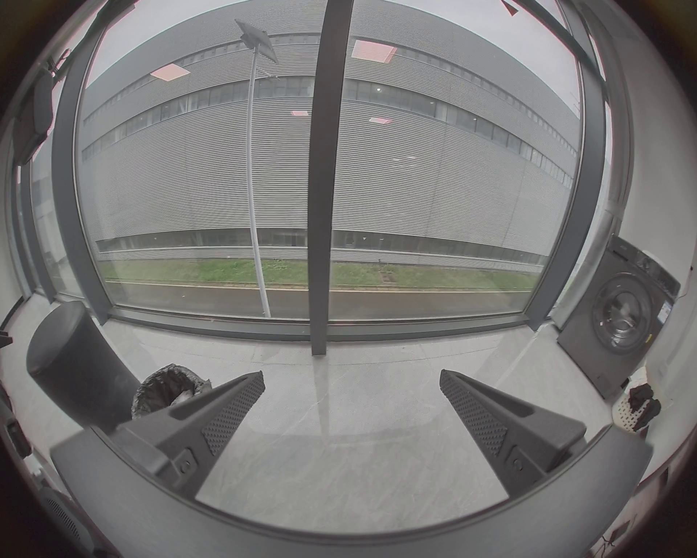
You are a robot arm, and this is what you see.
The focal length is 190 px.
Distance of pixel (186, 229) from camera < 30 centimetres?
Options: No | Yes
No
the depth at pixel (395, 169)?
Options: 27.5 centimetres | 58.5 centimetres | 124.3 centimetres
58.5 centimetres
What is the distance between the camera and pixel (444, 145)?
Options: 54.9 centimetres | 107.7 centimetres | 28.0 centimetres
54.9 centimetres
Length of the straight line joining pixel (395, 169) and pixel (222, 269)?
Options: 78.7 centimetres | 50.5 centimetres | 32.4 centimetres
78.7 centimetres
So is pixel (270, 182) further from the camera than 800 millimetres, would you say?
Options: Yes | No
No
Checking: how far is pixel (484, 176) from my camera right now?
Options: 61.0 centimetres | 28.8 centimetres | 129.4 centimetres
61.0 centimetres
